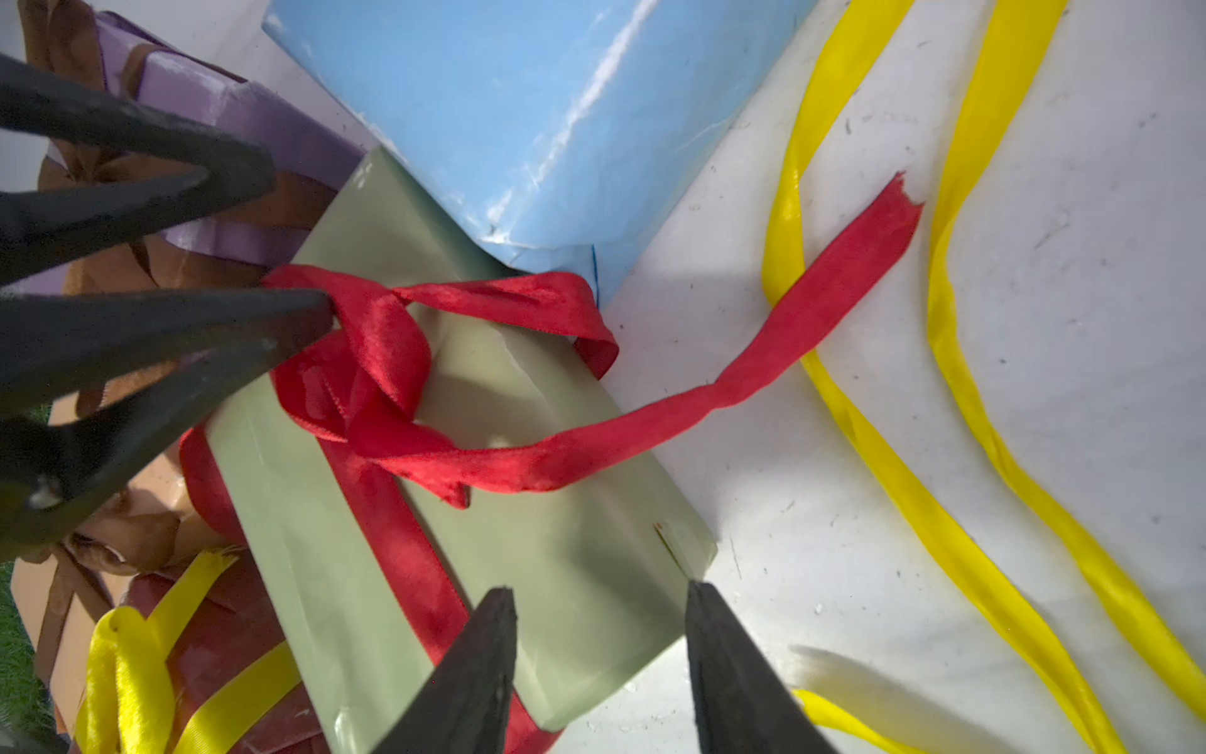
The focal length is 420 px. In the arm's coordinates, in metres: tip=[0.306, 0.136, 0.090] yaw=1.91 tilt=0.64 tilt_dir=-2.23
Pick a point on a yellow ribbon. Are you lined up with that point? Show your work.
Yellow ribbon: at (127, 713)
Spot straight below the gripper: (615, 588)
Offset right in the picture ~ -0.172 m
Offset up in the picture ~ -0.060 m
Picture right, in the arm's axes = (cos(yaw), sin(yaw)) = (cos(1.91), sin(1.91)) = (-0.333, 0.943)
Picture up, in the arm's axes = (-sin(yaw), cos(yaw)) = (-0.943, -0.333)
Move = offset right * picture right + offset up * picture up = -0.172 * (-0.333, 0.943) + (-0.060) * (-0.943, -0.333) = (0.114, -0.142) m
New position = tip + move = (0.306, 0.136) + (0.114, -0.142) = (0.420, -0.006) m
Distance to move = sqrt(0.114**2 + (-0.142)**2) = 0.182 m
Lined up (within 0.02 m)? 0.182 >= 0.02, so no
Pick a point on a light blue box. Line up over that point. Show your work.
Light blue box: at (554, 114)
Spot straight below the gripper: (615, 588)
Offset right in the picture ~ -0.011 m
Offset up in the picture ~ 0.108 m
Picture right, in the arm's axes = (cos(yaw), sin(yaw)) = (cos(1.91), sin(1.91)) = (-0.333, 0.943)
Picture up, in the arm's axes = (-sin(yaw), cos(yaw)) = (-0.943, -0.333)
Move = offset right * picture right + offset up * picture up = -0.011 * (-0.333, 0.943) + 0.108 * (-0.943, -0.333) = (-0.098, -0.046) m
New position = tip + move = (0.306, 0.136) + (-0.098, -0.046) = (0.208, 0.090) m
Distance to move = sqrt((-0.098)**2 + (-0.046)**2) = 0.108 m
Lined up already (within 0.02 m)? 0.108 >= 0.02, so no
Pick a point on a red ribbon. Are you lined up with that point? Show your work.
Red ribbon: at (349, 386)
Spot straight below the gripper: (615, 588)
Offset right in the picture ~ -0.073 m
Offset up in the picture ~ 0.047 m
Picture right, in the arm's axes = (cos(yaw), sin(yaw)) = (cos(1.91), sin(1.91)) = (-0.333, 0.943)
Picture up, in the arm's axes = (-sin(yaw), cos(yaw)) = (-0.943, -0.333)
Move = offset right * picture right + offset up * picture up = -0.073 * (-0.333, 0.943) + 0.047 * (-0.943, -0.333) = (-0.020, -0.084) m
New position = tip + move = (0.306, 0.136) + (-0.020, -0.084) = (0.286, 0.052) m
Distance to move = sqrt((-0.020)**2 + (-0.084)**2) = 0.086 m
Lined up (within 0.02 m)? 0.086 >= 0.02, so no
